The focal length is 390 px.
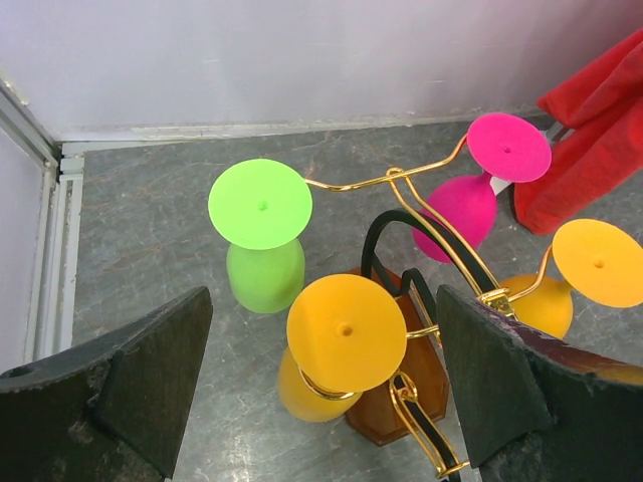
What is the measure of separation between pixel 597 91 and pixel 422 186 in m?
0.26

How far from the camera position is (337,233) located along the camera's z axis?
0.57m

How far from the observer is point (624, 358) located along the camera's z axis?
542 mm

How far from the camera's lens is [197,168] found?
596mm

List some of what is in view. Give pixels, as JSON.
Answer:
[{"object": "orange plastic glass", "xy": [347, 331]}, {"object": "pink glass", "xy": [507, 151]}]

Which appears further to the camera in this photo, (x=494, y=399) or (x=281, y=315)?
(x=281, y=315)

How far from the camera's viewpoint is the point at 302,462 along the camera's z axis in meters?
0.45

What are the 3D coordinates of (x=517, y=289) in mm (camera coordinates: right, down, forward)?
(181, 47, 371)

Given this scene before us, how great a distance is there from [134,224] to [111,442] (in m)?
0.53

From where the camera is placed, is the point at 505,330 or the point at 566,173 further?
the point at 566,173

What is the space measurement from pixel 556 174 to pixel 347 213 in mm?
293

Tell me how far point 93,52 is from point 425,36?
1.377ft

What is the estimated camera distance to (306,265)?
55.1 cm

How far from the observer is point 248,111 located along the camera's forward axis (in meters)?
0.60

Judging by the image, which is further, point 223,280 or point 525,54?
point 525,54

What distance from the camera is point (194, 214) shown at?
1.855ft

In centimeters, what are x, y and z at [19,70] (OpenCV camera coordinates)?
(-38.6, -21.3, 48.6)

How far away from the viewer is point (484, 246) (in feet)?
1.94
